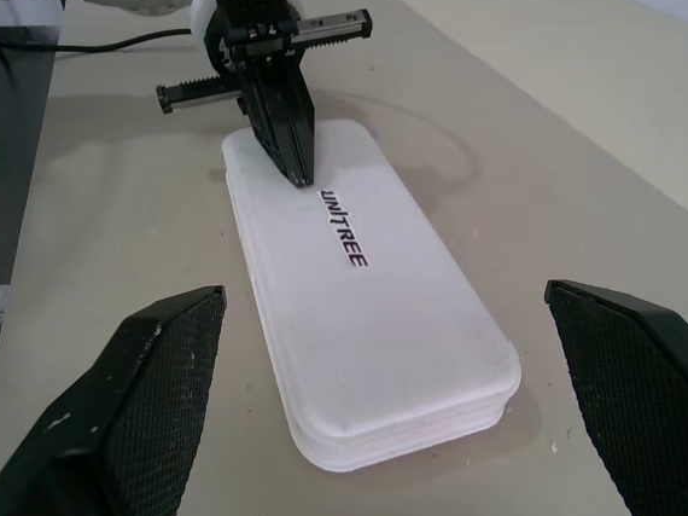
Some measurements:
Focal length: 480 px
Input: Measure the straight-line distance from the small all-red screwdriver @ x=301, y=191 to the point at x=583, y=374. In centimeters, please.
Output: I don't see a small all-red screwdriver.
